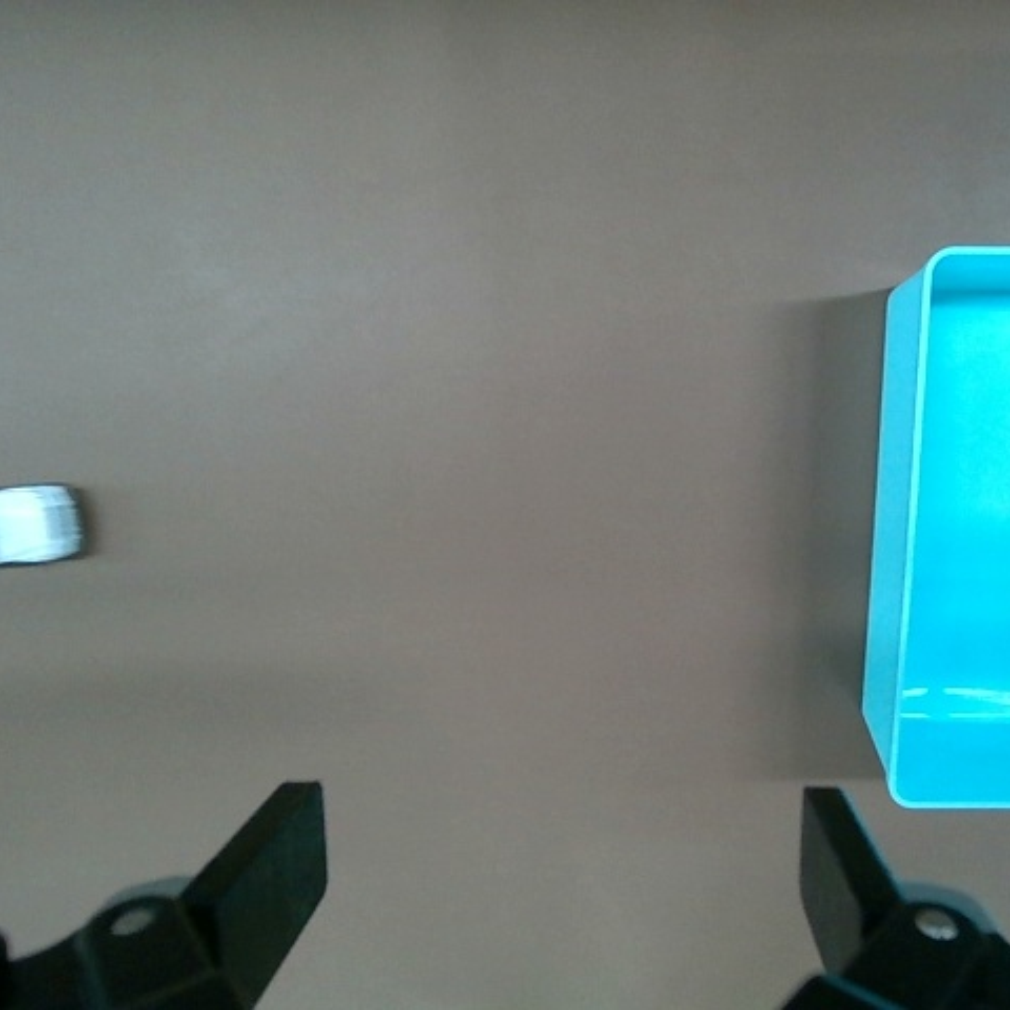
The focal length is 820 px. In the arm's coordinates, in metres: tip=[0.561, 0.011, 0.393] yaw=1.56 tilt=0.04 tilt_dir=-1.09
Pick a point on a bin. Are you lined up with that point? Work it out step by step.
Bin: at (897, 529)
Spot straight below the gripper: (624, 515)
Error right in the image ≈ 0.166 m
Error up in the image ≈ 0.001 m
Image right, in the arm's axes = (cos(yaw), sin(yaw)) = (cos(1.56), sin(1.56)) = (0.011, 1.000)
Image up, in the arm's axes = (-sin(yaw), cos(yaw)) = (-1.000, 0.011)
Move = error right × image right + error up × image up = 0.166 × (0.011, 1.000) + 0.001 × (-1.000, 0.011) = (0.001, 0.166) m
New position = tip + move = (0.561, 0.011) + (0.001, 0.166) = (0.562, 0.177) m
Length of the move = √(0.001² + 0.166²) = 0.166 m
Lined up (within 0.02 m)? 0.166 ≥ 0.02, so no
